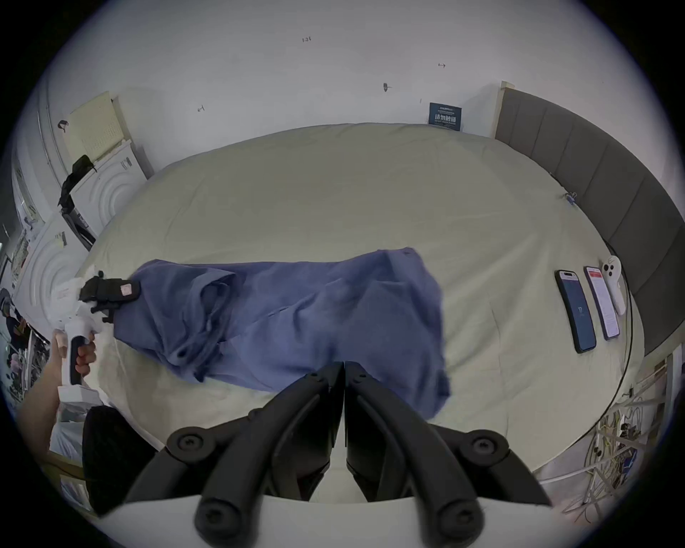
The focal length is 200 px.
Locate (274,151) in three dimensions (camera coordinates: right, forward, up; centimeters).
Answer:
(-23.4, 58.5, 42.1)

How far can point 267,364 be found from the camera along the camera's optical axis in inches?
6.74

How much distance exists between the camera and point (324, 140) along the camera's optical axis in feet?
1.97

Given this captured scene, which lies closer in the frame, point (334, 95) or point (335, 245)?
point (335, 245)

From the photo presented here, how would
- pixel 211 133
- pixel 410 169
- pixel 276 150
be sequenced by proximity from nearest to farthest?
pixel 410 169 < pixel 276 150 < pixel 211 133

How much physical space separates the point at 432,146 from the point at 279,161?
1.538ft

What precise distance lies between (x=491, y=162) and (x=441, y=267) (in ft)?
1.68

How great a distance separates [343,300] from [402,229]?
0.16 meters

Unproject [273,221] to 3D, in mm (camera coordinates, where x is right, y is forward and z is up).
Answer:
(-120, 331, 93)

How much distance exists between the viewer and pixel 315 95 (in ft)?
2.33

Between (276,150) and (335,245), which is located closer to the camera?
(335,245)

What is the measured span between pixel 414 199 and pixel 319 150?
36.0 centimetres

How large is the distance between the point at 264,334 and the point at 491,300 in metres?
0.27

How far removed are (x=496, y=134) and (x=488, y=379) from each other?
3.725 feet

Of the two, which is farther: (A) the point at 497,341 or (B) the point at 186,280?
(B) the point at 186,280

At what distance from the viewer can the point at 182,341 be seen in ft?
0.58

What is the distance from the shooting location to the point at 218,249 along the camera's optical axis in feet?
0.99

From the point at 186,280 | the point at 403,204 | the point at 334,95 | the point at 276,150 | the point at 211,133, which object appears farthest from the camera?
the point at 211,133

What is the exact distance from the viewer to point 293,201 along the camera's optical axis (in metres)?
0.36

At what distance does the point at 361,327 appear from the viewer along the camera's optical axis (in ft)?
0.60

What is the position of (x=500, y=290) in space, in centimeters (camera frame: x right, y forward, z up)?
(21.4, 22.1, -2.1)

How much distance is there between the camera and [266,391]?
0.17 meters

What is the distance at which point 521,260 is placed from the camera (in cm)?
24.3
